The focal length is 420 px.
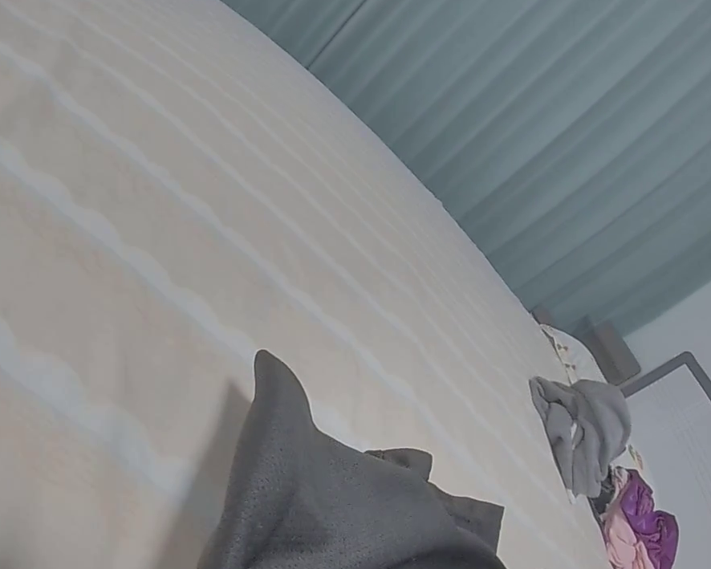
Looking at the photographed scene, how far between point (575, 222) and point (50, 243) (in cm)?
184.1

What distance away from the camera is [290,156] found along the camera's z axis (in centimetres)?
42.9

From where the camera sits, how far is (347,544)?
4.95 inches

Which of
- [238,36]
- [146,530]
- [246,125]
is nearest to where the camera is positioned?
[146,530]

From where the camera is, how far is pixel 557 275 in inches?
70.18

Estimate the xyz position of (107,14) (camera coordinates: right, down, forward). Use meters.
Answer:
(-0.232, -0.302, 0.361)

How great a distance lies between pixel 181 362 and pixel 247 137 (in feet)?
0.925

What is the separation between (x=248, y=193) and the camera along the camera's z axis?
294 mm

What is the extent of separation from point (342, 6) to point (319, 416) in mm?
1569

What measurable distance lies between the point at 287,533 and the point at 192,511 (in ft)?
0.105

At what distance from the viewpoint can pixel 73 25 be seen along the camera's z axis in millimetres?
283

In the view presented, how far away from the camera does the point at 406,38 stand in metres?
1.427

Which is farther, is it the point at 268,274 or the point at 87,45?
the point at 87,45

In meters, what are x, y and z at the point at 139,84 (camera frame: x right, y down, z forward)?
(-0.154, -0.163, 0.286)

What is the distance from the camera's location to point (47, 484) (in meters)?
0.081

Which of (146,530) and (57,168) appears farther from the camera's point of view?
(57,168)

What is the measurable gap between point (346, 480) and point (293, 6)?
1.630 metres

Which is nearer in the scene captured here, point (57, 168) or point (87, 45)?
point (57, 168)

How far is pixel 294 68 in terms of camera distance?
1045 mm

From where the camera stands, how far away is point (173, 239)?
0.194m

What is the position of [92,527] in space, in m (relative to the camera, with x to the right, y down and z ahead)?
(-0.068, 0.065, 0.083)

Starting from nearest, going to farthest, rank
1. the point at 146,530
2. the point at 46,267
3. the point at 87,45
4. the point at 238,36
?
the point at 146,530, the point at 46,267, the point at 87,45, the point at 238,36

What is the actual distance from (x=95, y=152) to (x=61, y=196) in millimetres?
50
